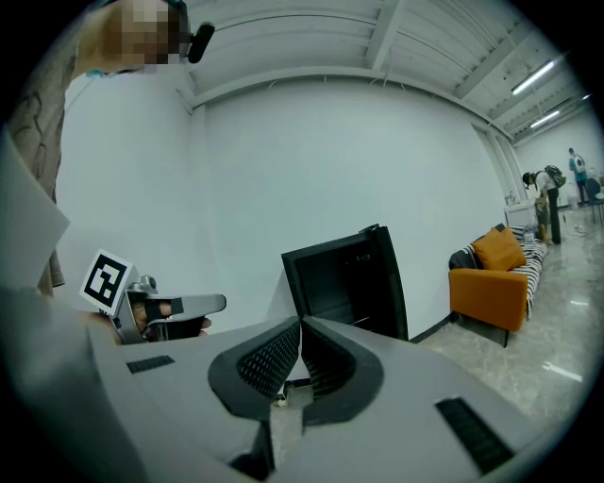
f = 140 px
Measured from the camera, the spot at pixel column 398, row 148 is 36.7 inches away.
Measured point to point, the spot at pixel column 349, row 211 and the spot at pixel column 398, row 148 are 30.7 inches apart.
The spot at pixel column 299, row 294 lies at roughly 18.9 inches from the camera.
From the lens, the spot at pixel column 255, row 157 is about 36.1 inches away.
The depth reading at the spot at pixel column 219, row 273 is 34.0 inches.
